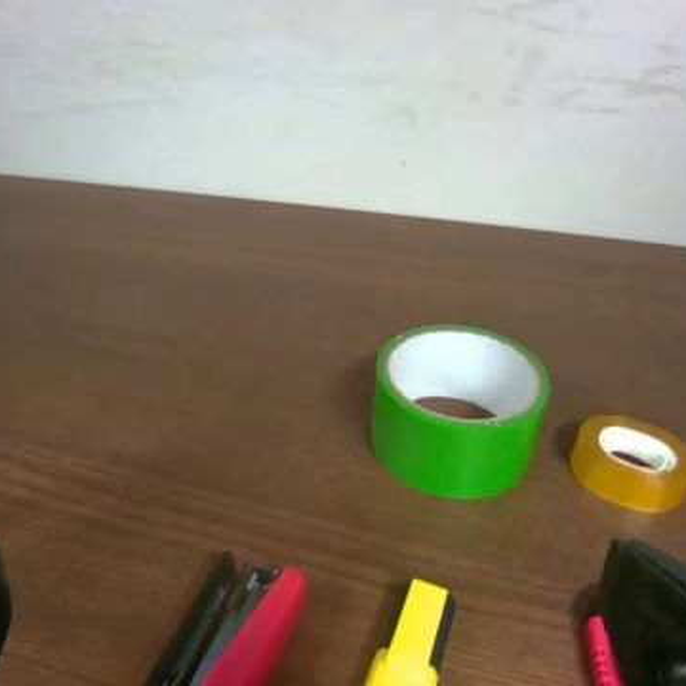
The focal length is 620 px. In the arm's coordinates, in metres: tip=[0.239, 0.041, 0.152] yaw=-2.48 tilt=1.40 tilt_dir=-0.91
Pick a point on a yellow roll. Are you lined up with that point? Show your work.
Yellow roll: pixel (633, 464)
Spot straight below the gripper: below the image
Offset right in the image ≈ 0.163 m
Offset up in the image ≈ 0.163 m
Image right, in the arm's axes = (cos(yaw), sin(yaw)) = (cos(-2.48), sin(-2.48)) = (-0.789, -0.614)
Image up, in the arm's axes = (-sin(yaw), cos(yaw)) = (0.614, -0.789)
Move = offset right * image right + offset up * image up = 0.163 * (-0.789, -0.614) + 0.163 * (0.614, -0.789) = (-0.029, -0.229) m
Target = tip + move = (0.239, 0.041) + (-0.029, -0.229) = (0.210, -0.188) m
Length of the move = sqrt((-0.029)^2 + (-0.229)^2) = 0.231 m
Lined up (within 0.02 m)? 0.231 >= 0.02, so no
